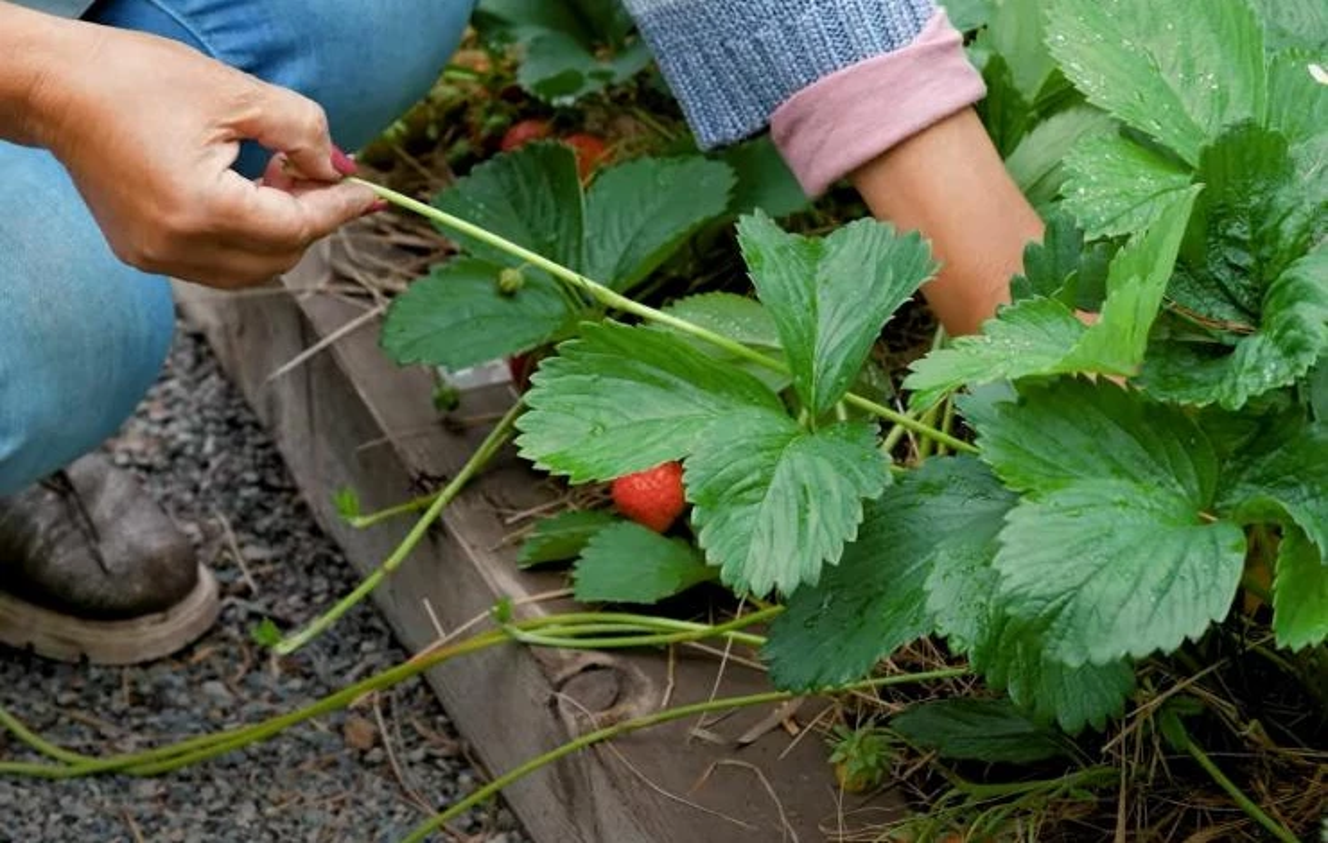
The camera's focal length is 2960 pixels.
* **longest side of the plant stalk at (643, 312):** 0.31 metres.
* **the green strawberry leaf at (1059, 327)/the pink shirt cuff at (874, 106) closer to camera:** The green strawberry leaf.
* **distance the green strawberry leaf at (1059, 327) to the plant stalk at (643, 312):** 0.23 metres.
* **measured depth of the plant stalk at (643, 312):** 1.35 metres.
